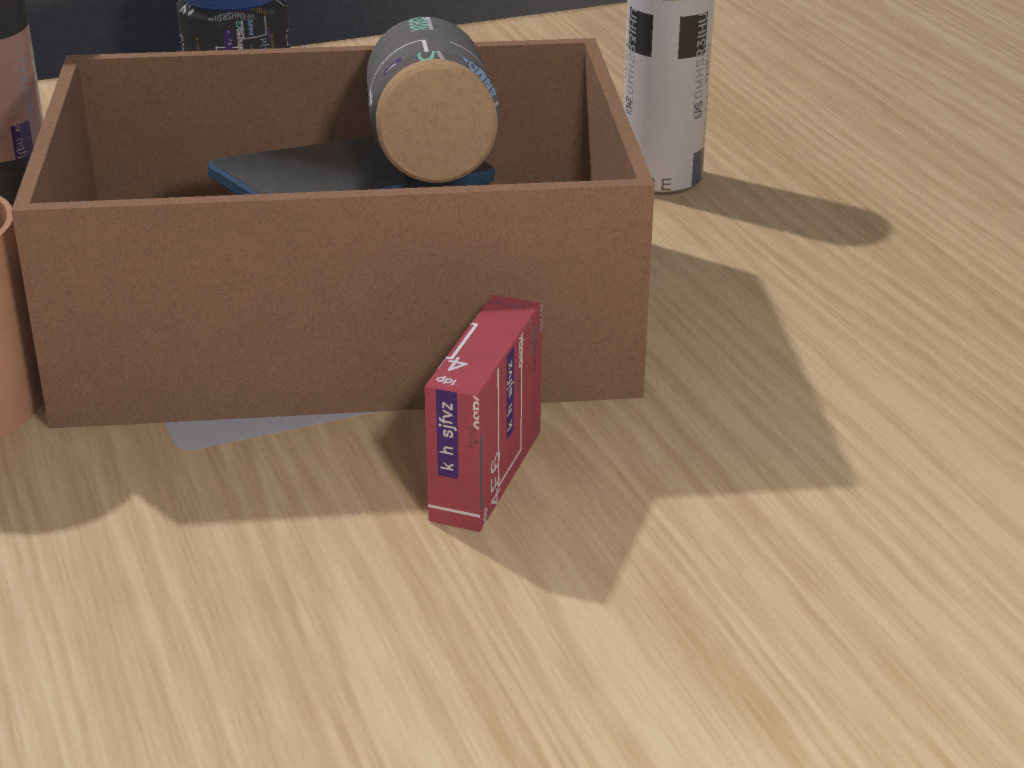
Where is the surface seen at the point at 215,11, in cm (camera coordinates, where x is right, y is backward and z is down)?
(-19.5, -109.4, -24.5)

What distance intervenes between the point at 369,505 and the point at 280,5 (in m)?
0.467

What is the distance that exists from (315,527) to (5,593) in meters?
0.138

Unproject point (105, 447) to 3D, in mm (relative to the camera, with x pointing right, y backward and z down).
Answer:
(-199, -817, 31)

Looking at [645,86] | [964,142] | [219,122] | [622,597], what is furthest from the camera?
[964,142]

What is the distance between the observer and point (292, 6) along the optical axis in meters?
1.427

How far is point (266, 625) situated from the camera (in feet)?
2.307

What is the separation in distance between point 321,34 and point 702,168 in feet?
1.659

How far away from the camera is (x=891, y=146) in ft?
3.702

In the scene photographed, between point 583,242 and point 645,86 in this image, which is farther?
point 645,86

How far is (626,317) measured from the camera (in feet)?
2.722

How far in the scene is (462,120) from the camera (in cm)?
82.9

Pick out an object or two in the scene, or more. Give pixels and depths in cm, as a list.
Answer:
- jar (431,100): 82.3 cm

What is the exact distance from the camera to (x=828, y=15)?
4.432ft

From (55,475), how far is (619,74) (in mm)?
600

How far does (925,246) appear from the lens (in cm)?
100.2

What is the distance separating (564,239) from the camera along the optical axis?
2.636 feet

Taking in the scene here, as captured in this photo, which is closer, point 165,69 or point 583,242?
point 583,242
